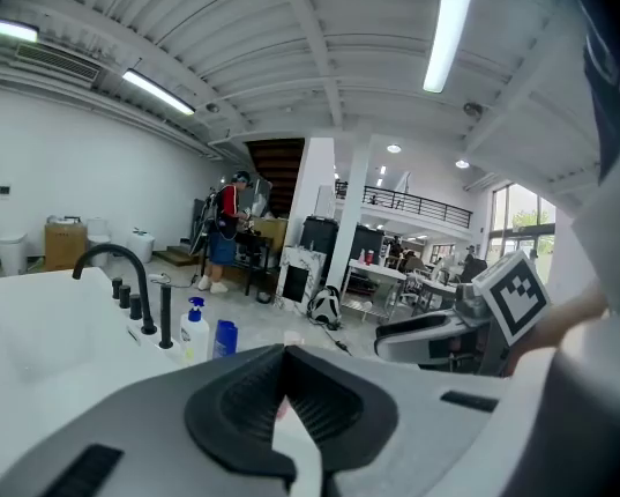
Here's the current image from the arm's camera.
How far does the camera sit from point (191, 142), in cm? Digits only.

282

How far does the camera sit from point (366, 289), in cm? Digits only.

265

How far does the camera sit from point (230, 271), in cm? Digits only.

289

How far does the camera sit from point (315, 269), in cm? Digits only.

209

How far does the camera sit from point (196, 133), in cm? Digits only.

297

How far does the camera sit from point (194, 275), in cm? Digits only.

227

